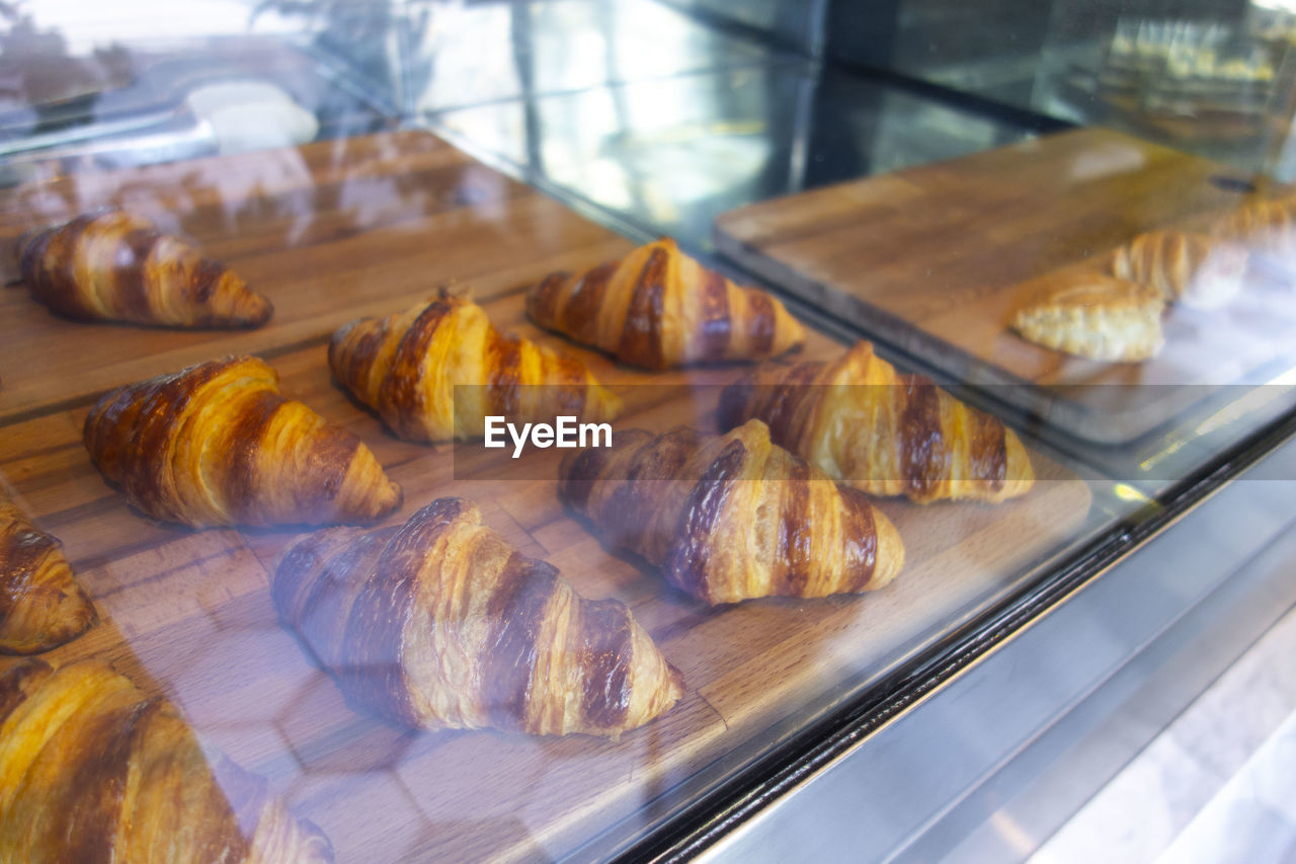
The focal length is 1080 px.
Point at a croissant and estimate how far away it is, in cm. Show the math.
Location: (470, 631)
Opposite edges: (278, 572), (679, 693)
Apparent size = √((679 − 278)² + (693 − 572)²) = 419 px
Real size ≈ 14.0 cm
Distance = focal length × real size ÷ apparent size = 1080 × 14.0 ÷ 419 = 36.1 cm
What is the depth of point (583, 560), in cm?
43.1
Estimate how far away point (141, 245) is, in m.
0.49
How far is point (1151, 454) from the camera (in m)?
0.54
